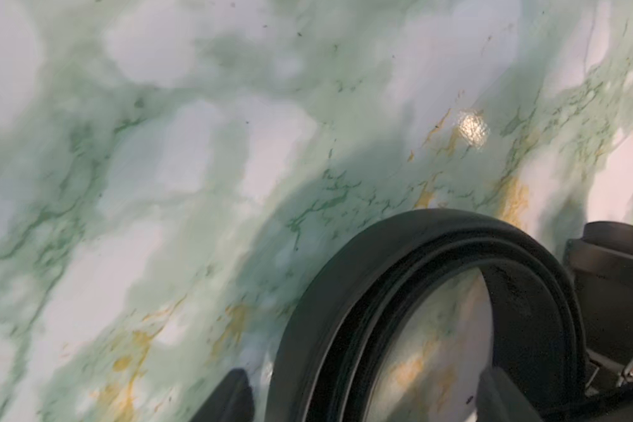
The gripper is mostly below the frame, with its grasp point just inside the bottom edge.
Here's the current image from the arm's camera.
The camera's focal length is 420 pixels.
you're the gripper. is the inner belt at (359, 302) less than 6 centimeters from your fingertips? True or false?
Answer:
true
